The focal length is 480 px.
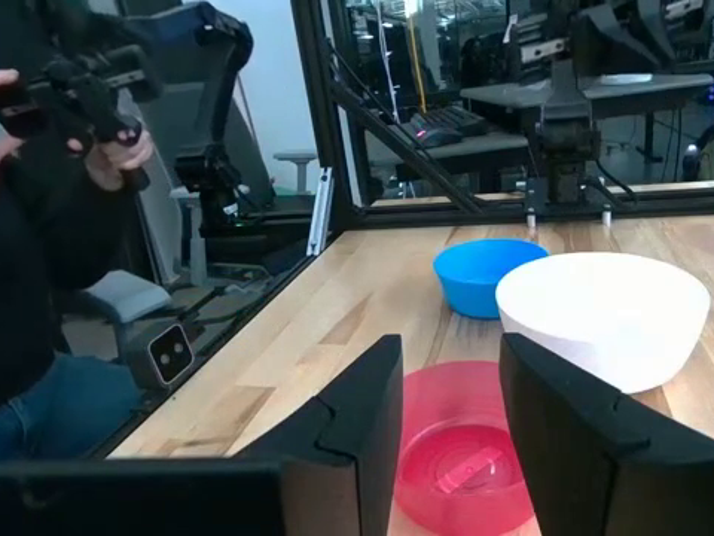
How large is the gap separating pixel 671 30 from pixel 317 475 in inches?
20.04

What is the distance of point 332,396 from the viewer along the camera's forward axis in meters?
0.07

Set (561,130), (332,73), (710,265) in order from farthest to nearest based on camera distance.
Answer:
(332,73)
(561,130)
(710,265)

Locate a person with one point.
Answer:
[0, 224]

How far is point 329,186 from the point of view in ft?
2.57

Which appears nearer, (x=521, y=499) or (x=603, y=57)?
(x=521, y=499)

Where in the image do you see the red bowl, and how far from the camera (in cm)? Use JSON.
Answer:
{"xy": [463, 445], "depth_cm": 31.9}

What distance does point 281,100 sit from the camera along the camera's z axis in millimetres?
3464

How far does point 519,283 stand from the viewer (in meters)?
0.41

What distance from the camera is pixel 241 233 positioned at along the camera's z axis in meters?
0.94

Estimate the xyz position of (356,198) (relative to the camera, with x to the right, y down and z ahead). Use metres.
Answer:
(0.001, -0.117, 0.827)

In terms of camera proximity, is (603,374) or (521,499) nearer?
(521,499)

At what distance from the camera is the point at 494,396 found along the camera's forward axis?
0.33 m

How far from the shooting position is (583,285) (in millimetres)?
427

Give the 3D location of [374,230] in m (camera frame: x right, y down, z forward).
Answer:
(0.030, -0.063, 0.813)

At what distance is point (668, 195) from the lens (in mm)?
692

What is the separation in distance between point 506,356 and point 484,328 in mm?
377

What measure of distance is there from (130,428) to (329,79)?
0.55 meters
